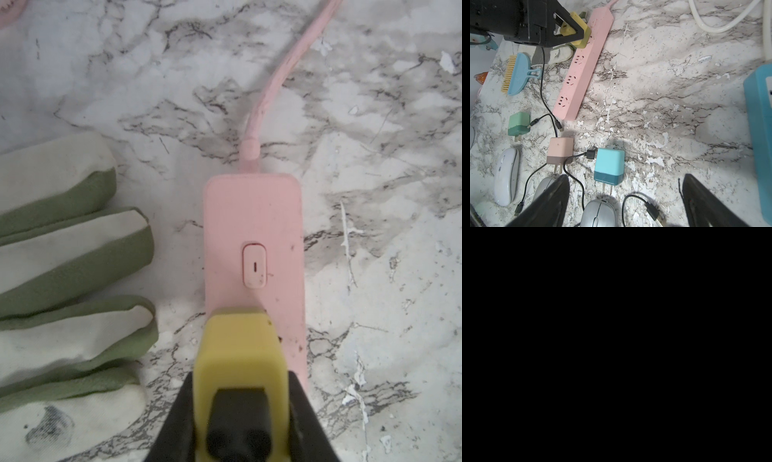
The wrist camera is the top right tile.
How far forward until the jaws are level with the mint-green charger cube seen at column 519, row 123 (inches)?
7.5 inches
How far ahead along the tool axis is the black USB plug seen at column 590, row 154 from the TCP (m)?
0.108 meters
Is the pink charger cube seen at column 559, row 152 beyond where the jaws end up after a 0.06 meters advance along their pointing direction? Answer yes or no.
yes
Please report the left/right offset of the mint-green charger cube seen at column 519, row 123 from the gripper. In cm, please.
left by 23.6 centimeters
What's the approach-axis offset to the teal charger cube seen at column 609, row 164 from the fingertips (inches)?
3.1 inches
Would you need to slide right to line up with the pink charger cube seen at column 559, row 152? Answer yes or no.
no
